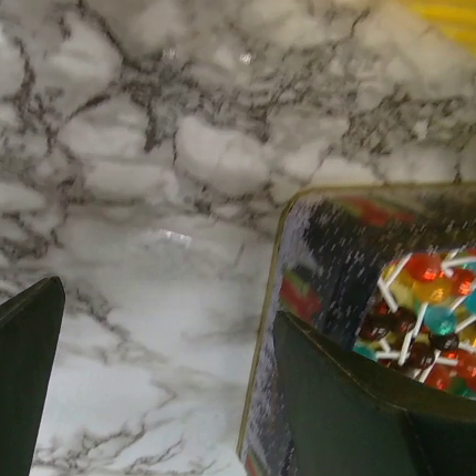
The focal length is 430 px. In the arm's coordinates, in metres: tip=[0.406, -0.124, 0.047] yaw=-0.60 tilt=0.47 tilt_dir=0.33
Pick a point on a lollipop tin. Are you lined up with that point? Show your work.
Lollipop tin: pixel (413, 276)
Going straight down, the gripper lands at: (146, 281)
Error right in the image ≈ 0.119 m
Error up in the image ≈ -0.009 m
Image right, in the arm's axes = (cos(yaw), sin(yaw)) = (cos(-0.60), sin(-0.60)) = (0.825, -0.565)
Image up, in the arm's axes = (-sin(yaw), cos(yaw)) = (0.565, 0.825)
Move = error right × image right + error up × image up = 0.119 × (0.825, -0.565) + (-0.009) × (0.565, 0.825) = (0.093, -0.075) m
Target = tip + move = (0.406, -0.124) + (0.093, -0.075) = (0.499, -0.199) m
Distance to move = √(0.093² + (-0.075)²) = 0.119 m
Lined up (within 0.02 m)? 0.119 ≥ 0.02, so no
